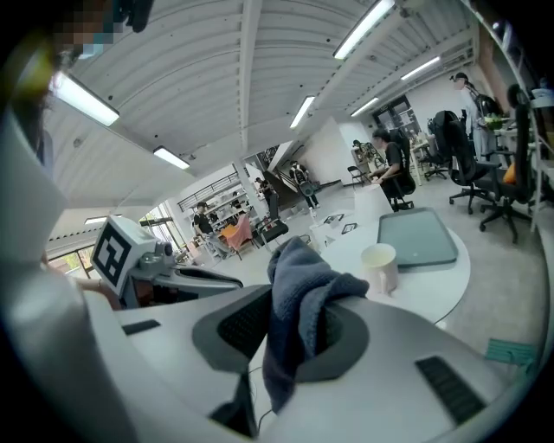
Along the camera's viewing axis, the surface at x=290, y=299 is 80 millimeters out.
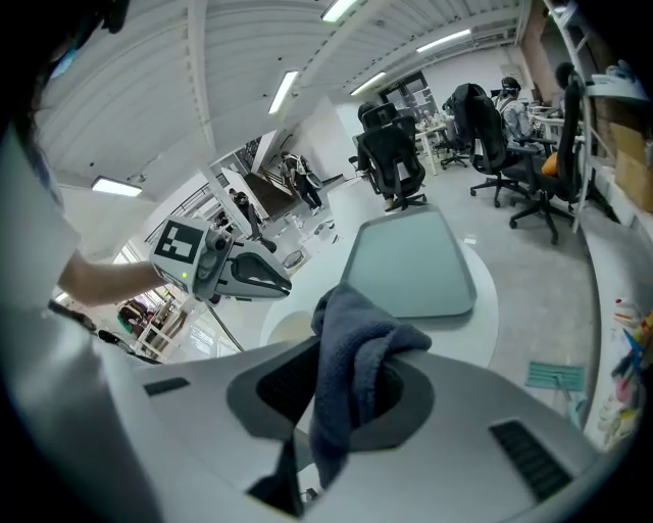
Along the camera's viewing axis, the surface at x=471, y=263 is 200 millimeters out.
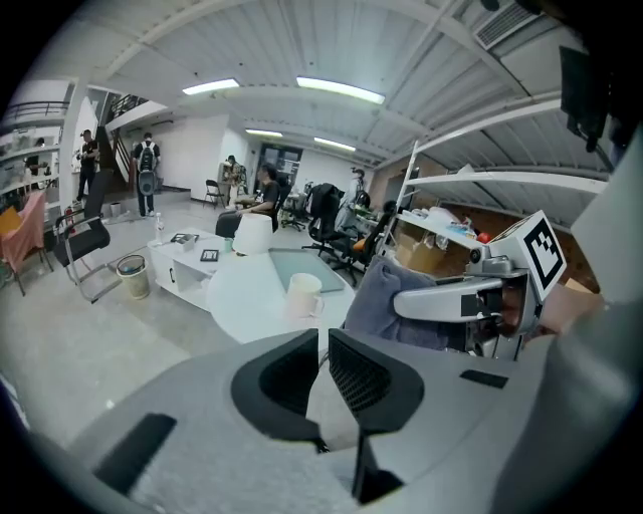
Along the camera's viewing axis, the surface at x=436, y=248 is 1119 millimeters out.
